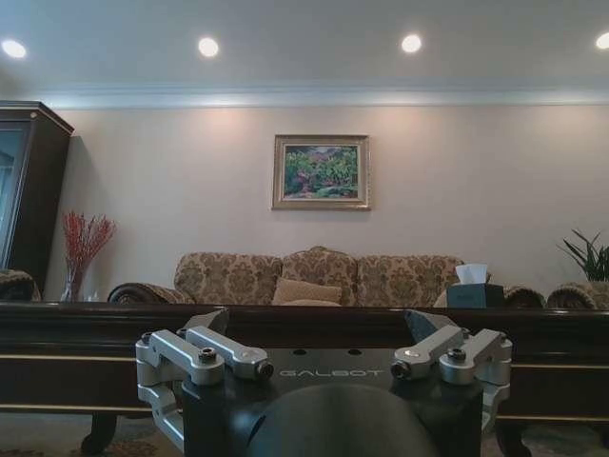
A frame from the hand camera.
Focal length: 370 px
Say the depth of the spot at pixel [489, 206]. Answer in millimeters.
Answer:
2973 mm
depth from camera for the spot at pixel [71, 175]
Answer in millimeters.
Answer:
3182 mm
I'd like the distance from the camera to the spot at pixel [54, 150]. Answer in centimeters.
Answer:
305.0 cm
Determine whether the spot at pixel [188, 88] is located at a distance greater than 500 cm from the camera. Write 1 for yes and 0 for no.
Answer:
0
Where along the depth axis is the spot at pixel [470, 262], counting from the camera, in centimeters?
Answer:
284.8 cm
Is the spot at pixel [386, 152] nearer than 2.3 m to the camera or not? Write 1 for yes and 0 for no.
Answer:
0
